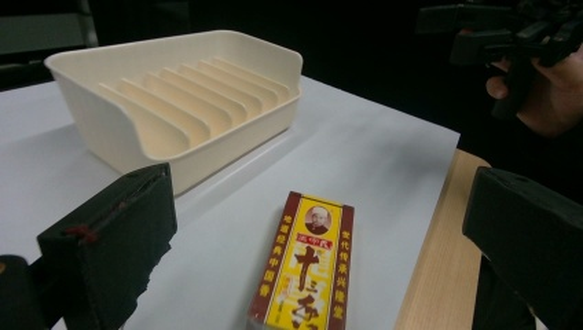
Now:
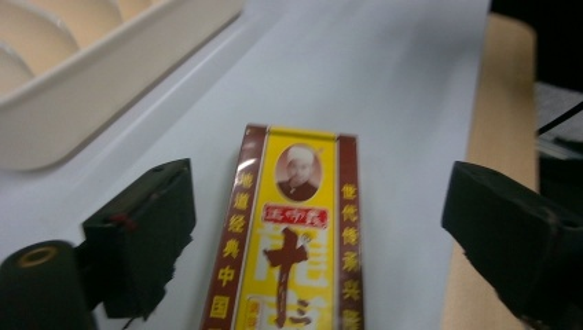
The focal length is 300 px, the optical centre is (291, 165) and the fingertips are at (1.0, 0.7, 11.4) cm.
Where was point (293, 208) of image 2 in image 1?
[313, 237]
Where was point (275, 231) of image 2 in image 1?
[302, 246]
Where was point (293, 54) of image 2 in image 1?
[320, 156]
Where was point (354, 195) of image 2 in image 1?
[348, 237]
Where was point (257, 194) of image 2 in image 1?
[293, 227]
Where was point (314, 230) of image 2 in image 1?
[323, 250]
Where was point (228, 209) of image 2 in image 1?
[276, 231]
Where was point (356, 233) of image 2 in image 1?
[347, 255]
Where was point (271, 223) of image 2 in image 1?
[300, 242]
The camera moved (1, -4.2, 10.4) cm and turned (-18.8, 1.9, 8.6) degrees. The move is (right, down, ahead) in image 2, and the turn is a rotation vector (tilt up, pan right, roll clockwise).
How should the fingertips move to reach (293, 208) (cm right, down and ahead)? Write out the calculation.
Match in image 1: (313, 237)
Lens distortion: small
Without the rotation = (313, 237) rotated by (18.8, -1.9, -8.6) degrees = (306, 134)
Disparity in y = 134 - 208 = -74 px
Pixels from centre = 134 - 165 = -31 px
Depth = (focal length * move down - pixels from centre * move ahead) / disparity = (300 * (-4.2) - (-31) * 10.4) / (-74) = (-1260 - (-322.4)) / (-74) = -937.6 / (-74) = 12.7 cm
Right of the camera = (x - centre x) * depth / focal length = (293 - 291) * 12.7 / 300 = 0.1 cm
Down from the camera = (y - centre y) * depth / focal length = (208 - 165) * 12.7 / 300 = 1.8 cm
From the fingertips = (right, down, depth) - fingertips = (0.1, 1.8, 12.7) - (1.0, 0.7, 11.4) = (-0.9, 1.1, 1.3) cm
Would the fingertips close on that exact spot? maybe
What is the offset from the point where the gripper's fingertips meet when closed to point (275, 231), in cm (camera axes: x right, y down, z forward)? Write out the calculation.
Match in image 1: (302, 246)
Lens distortion: small
Without the rotation = (302, 246) rotated by (18.8, -1.9, -8.6) degrees = (296, 144)
Disparity in y = 144 - 231 = -87 px
Pixels from centre = 144 - 165 = -21 px
Depth = (focal length * move down - pixels from centre * move ahead) / disparity = (300 * (-4.2) - (-21) * 10.4) / (-87) = (-1260 - (-218.4)) / (-87) = -1041.6 / (-87) = 12.0 cm
Right of the camera = (x - centre x) * depth / focal length = (275 - 291) * 12.0 / 300 = -0.6 cm
Down from the camera = (y - centre y) * depth / focal length = (231 - 165) * 12.0 / 300 = 2.6 cm
From the fingertips = (right, down, depth) - fingertips = (-0.6, 2.6, 12.0) - (1.0, 0.7, 11.4) = (-1.6, 1.9, 0.6) cm
Would the fingertips close on that exact spot? no
